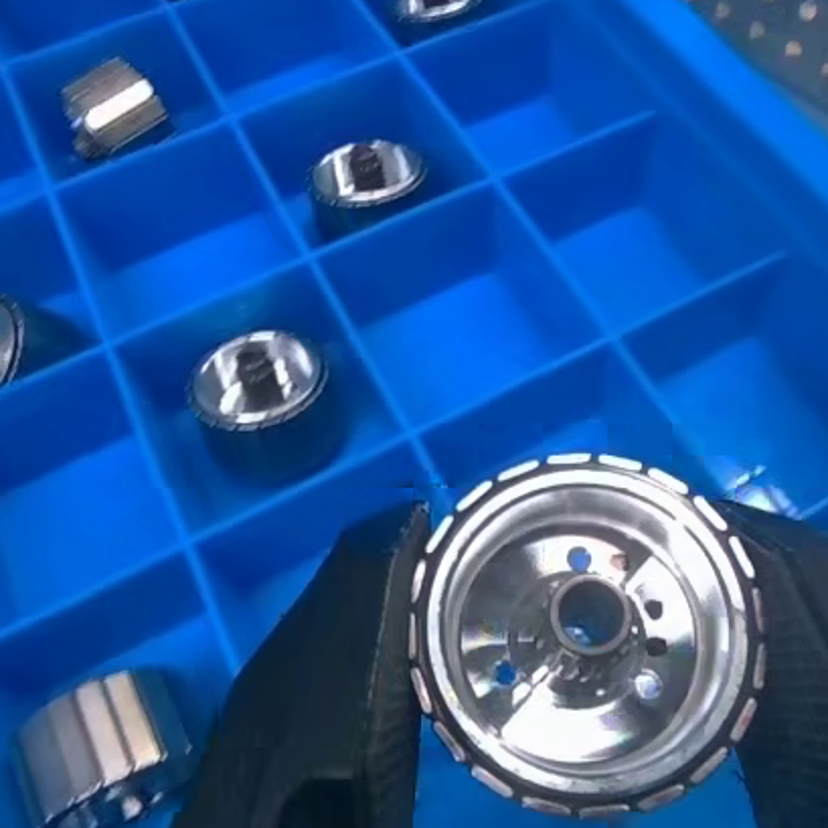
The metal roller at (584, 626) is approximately 3.6 cm in width.
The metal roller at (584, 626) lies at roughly 8.4 cm from the camera.
